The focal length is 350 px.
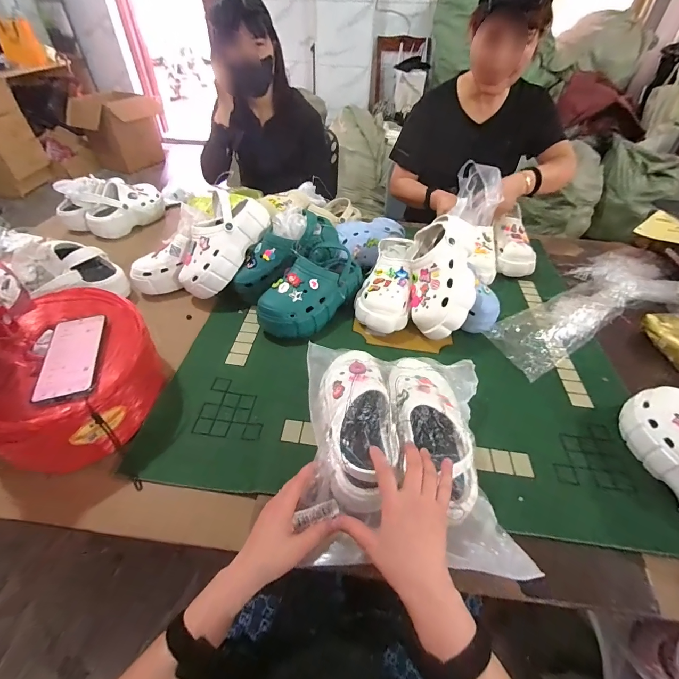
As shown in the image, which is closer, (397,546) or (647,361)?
(397,546)

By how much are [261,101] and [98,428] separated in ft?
3.626

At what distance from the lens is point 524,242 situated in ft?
3.095

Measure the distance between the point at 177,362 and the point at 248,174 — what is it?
34.07 inches

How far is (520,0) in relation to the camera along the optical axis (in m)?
0.779

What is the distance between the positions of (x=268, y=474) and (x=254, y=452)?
44mm

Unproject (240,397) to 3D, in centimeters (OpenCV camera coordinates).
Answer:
(-18.2, 10.5, 64.2)

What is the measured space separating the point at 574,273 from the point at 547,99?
544 mm

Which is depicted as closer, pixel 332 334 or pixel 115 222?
pixel 332 334

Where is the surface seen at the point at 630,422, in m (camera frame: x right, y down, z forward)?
(0.499, 0.141, 0.603)

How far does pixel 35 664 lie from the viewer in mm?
906

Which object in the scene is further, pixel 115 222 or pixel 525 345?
pixel 115 222

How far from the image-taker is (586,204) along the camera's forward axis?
91.33 inches

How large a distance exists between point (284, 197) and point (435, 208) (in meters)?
0.485

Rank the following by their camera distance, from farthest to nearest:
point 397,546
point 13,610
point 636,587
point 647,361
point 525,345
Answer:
point 13,610
point 647,361
point 525,345
point 636,587
point 397,546

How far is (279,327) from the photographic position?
0.714 metres

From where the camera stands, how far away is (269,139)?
47.93 inches

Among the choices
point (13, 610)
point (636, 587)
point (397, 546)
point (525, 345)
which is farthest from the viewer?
point (13, 610)

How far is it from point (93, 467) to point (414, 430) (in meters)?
0.480

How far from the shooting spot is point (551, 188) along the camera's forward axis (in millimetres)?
1114

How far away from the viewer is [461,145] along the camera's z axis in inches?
47.10

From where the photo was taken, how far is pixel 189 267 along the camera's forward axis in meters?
0.779

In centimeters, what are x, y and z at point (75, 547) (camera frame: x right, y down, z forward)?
(-77.4, 60.6, 103.6)
